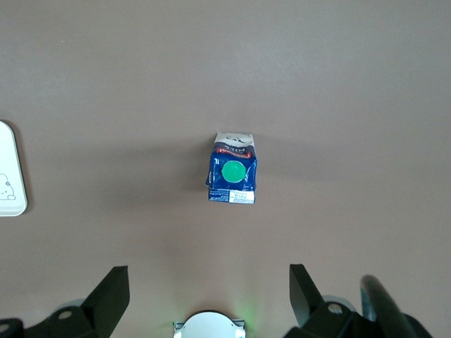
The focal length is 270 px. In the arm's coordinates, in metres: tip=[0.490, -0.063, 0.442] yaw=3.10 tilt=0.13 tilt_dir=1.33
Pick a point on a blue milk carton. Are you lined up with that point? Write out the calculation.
Blue milk carton: pixel (230, 179)
Spot straight below the gripper: (222, 170)
Error right in the image ≈ 0.013 m
Error up in the image ≈ -0.013 m
Image right, in the arm's axes = (cos(yaw), sin(yaw)) = (cos(3.10), sin(3.10)) = (-0.999, 0.042)
Image up, in the arm's axes = (-sin(yaw), cos(yaw)) = (-0.042, -0.999)
Move = error right × image right + error up × image up = 0.013 × (-0.999, 0.042) + (-0.013) × (-0.042, -0.999) = (-0.012, 0.014) m
Goal = tip + move = (0.490, -0.063) + (-0.012, 0.014) = (0.478, -0.049) m
Distance to move = √((-0.012)² + 0.014²) = 0.018 m
Lined up (within 0.02 m)? 0.018 < 0.02, so yes
